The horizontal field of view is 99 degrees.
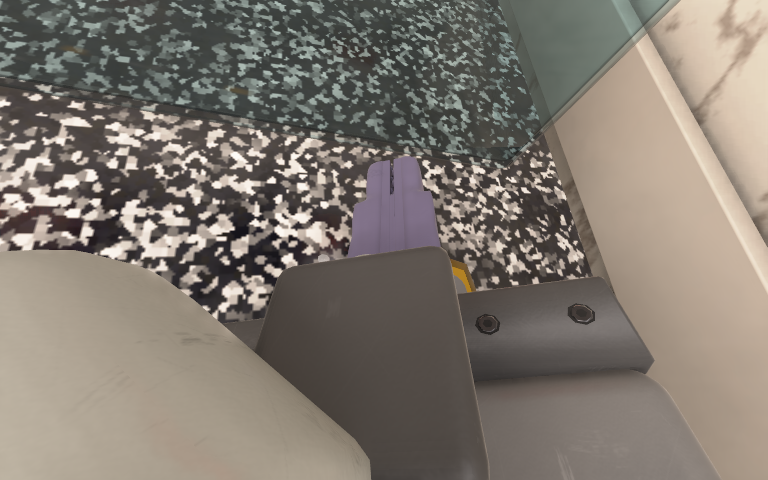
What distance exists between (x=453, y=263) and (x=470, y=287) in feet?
0.043

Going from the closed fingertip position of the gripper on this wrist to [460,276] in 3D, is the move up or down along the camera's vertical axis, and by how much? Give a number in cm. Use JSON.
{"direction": "down", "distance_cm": 4.2}

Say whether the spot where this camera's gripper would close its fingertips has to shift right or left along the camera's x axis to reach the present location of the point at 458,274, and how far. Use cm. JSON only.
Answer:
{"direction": "right", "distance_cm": 2.6}

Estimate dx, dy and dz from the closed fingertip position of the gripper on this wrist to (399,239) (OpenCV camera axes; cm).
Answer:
(-0.1, 2.6, -4.9)

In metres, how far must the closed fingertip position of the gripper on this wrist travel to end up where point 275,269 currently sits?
0.072

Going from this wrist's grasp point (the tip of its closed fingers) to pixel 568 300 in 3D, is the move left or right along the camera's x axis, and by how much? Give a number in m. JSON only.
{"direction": "right", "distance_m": 0.031}

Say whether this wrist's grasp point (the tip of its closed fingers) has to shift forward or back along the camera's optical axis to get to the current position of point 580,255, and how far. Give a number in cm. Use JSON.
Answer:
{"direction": "forward", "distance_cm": 5.7}

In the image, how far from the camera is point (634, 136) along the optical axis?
0.915 ft

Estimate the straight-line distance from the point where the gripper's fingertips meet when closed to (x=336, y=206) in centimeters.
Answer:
4.2

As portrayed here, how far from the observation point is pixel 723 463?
22.1 centimetres

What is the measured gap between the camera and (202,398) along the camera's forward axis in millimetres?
25

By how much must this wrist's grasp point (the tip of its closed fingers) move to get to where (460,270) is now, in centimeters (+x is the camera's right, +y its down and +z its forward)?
(2.7, 4.0, -1.0)

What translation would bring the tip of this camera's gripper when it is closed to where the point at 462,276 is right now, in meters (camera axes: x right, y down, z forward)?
(0.028, 0.042, -0.011)

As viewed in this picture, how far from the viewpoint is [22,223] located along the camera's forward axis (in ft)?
0.463

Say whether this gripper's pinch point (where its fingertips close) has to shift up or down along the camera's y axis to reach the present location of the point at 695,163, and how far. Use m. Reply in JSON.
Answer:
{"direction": "up", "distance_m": 0.029}

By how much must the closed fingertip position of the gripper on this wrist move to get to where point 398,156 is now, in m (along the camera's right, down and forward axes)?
(0.003, -0.026, 0.050)

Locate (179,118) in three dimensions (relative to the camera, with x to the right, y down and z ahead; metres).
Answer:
(-0.110, -0.066, 0.178)

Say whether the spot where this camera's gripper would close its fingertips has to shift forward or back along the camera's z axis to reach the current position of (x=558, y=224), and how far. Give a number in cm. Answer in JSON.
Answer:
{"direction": "forward", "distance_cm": 6.2}
